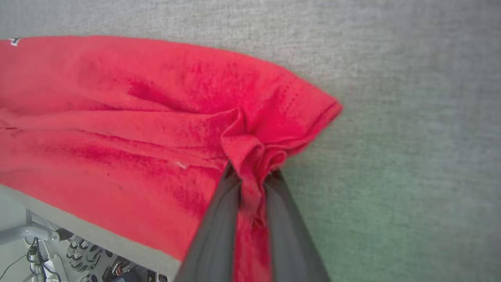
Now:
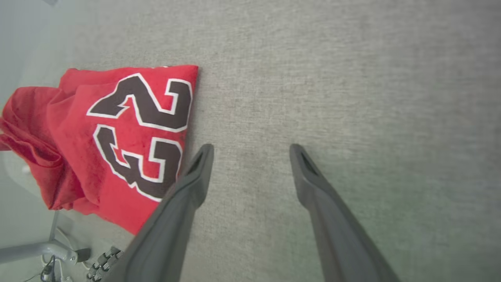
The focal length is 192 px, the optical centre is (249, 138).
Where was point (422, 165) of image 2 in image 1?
[380, 138]
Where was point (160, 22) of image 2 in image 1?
out of view
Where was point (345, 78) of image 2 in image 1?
[297, 28]
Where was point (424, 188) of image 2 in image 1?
[380, 163]
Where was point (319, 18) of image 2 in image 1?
out of view
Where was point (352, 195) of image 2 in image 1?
[304, 172]
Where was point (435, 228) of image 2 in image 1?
[387, 204]
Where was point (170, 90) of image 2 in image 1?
moved
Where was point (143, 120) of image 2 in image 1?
moved
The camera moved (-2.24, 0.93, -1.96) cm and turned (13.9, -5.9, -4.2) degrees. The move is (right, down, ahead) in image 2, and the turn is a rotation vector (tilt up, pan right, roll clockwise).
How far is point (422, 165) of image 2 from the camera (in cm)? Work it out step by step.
In image 1: (380, 138)
Lens distortion: too large to triangulate
Depth by eye: about 9.1 cm
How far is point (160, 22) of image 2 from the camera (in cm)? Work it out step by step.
In image 1: out of view, so can't triangulate
Depth by eye: about 19.1 cm
